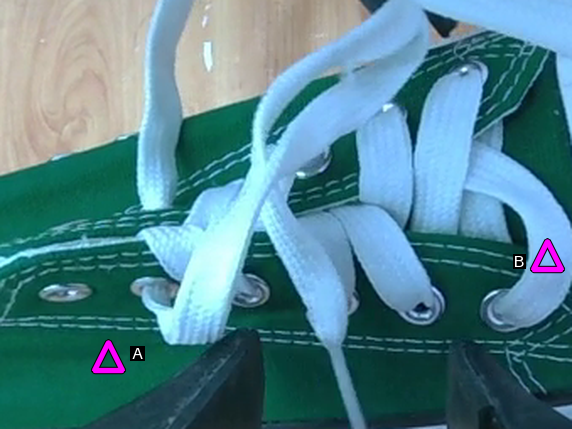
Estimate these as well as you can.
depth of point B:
5.1 in
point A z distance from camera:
6.6 in
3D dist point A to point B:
3.9 in
